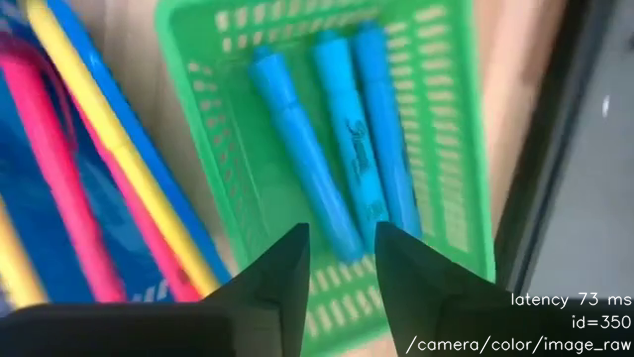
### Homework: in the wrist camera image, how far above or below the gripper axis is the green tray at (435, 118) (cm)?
3.0 cm up relative to the gripper axis.

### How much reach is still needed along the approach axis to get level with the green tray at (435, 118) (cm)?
It's 5.7 cm.

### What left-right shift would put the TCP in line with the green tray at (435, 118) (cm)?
4.6 cm to the right or so.

